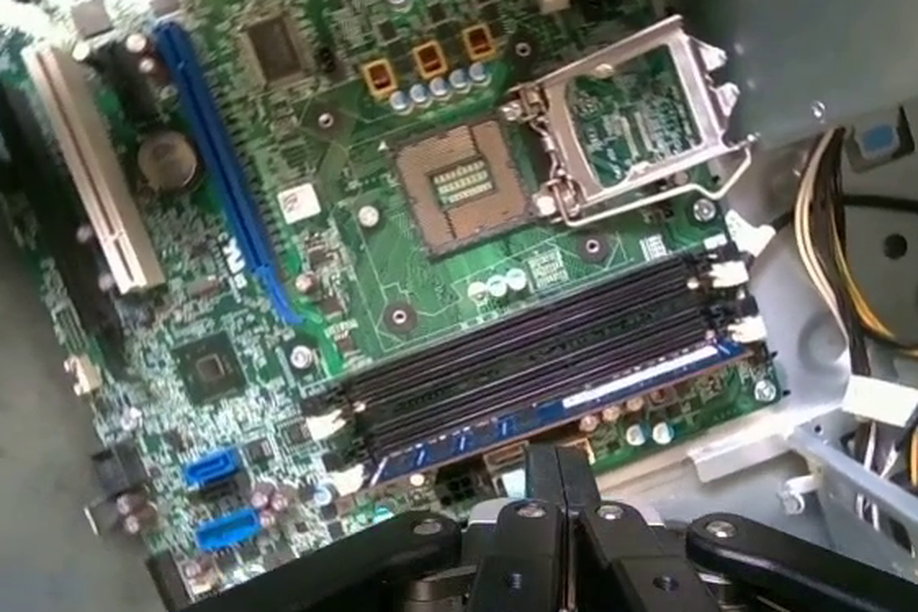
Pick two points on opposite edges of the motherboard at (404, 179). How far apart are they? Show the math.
True size: about 24.9 cm
Edge pixels: (37, 281), (731, 90)
Size in the image = sqrt((731 - 37)^2 + (281 - 90)^2) = 720 px
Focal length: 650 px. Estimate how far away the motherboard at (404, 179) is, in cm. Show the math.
Depth = focal length * true size / size in the image = 650 * 24.9 / 720 = 22.5 cm
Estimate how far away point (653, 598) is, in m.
0.086
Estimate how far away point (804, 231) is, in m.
0.236
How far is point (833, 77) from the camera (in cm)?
15.8
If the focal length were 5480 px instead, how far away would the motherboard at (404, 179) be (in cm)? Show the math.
Depth = focal length * true size / size in the image = 5480 * 24.9 / 720 = 189.5 cm
